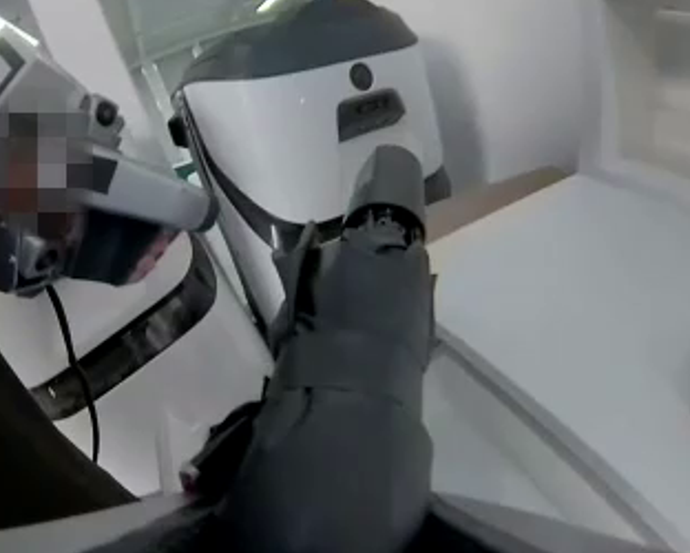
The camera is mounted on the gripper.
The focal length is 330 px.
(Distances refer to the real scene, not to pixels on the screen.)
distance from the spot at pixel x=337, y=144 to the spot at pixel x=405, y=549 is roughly 26.5 inches
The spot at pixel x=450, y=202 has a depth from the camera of 24.5 inches.
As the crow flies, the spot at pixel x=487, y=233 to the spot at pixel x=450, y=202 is 11.1 inches.
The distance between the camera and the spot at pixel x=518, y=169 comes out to 32.0 inches.
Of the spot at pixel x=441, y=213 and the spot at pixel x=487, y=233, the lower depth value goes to the spot at pixel x=487, y=233.
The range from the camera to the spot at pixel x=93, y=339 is 19.9 inches.
